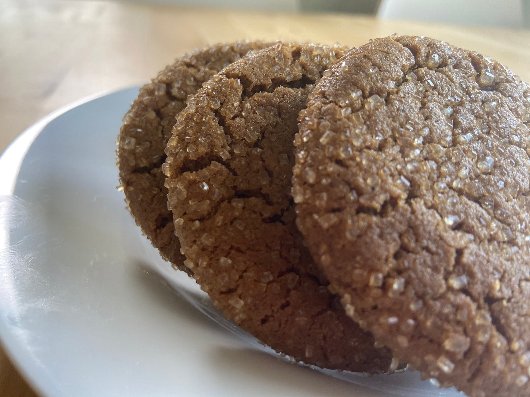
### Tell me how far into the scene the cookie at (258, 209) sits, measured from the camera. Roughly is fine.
roughly 135 mm

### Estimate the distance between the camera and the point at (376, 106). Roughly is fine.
roughly 127 mm

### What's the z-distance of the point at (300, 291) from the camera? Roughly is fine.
roughly 131 mm

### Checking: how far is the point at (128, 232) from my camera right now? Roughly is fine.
roughly 160 mm

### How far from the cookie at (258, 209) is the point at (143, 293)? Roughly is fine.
roughly 34 mm

